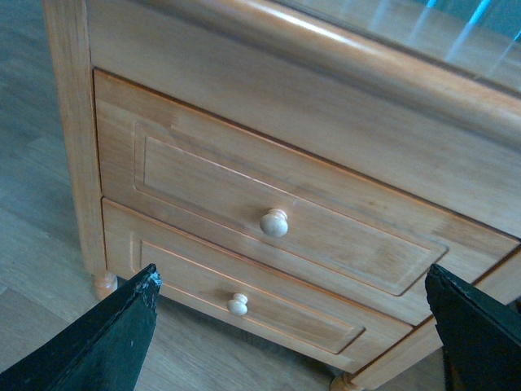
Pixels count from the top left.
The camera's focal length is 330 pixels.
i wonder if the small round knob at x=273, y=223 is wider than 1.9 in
nope
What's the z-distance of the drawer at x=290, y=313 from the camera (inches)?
approximately 15 in
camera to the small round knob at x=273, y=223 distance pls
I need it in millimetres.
approximately 284 mm
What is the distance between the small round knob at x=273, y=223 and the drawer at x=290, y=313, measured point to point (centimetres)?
approximately 16 cm
